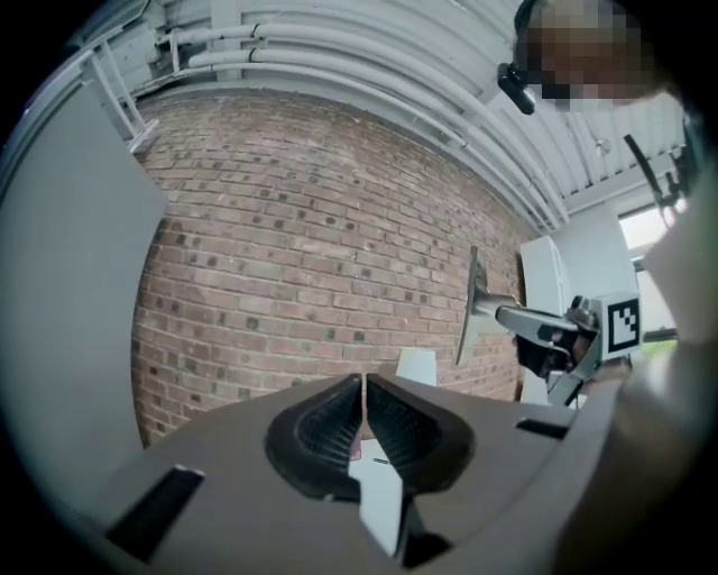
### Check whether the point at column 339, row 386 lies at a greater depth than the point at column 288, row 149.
No

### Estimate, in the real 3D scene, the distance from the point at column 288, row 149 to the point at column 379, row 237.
23.2 inches

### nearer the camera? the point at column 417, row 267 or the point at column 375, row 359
The point at column 375, row 359

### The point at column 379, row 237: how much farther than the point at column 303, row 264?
4.7 inches

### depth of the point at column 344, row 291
23.7 inches

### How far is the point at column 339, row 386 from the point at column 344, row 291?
20.5 inches

